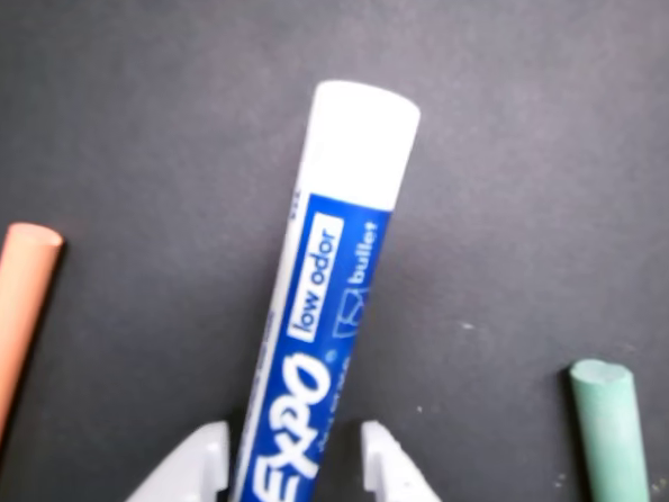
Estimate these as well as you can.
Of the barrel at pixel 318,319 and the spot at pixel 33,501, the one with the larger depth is the spot at pixel 33,501.
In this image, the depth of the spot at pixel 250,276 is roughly 3.3 inches.
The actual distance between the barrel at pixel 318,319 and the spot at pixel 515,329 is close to 1.7 inches.
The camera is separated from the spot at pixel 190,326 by 3.5 inches.
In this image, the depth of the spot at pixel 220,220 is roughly 3.3 inches.
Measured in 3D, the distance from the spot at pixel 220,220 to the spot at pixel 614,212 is 3.0 inches.
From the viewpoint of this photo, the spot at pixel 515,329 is 3.1 inches away.
